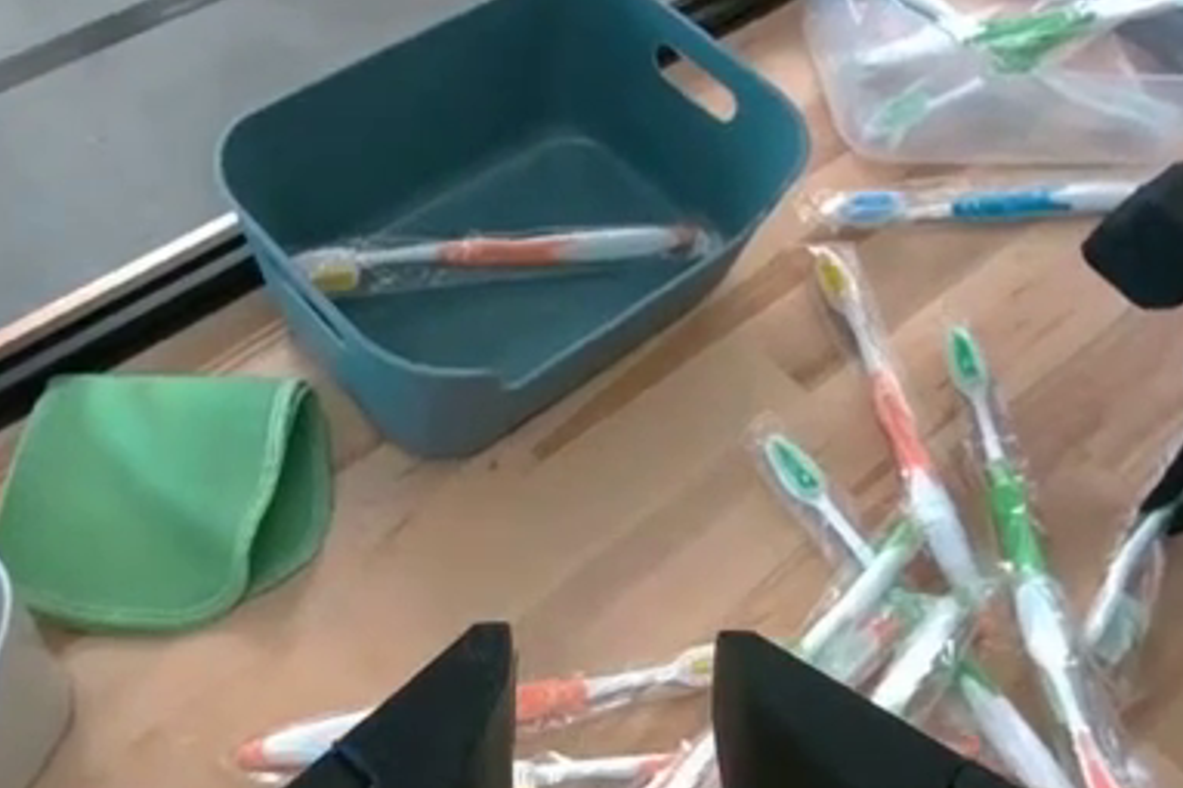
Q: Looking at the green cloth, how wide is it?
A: about 11.2 cm
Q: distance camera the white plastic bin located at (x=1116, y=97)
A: about 47.8 cm
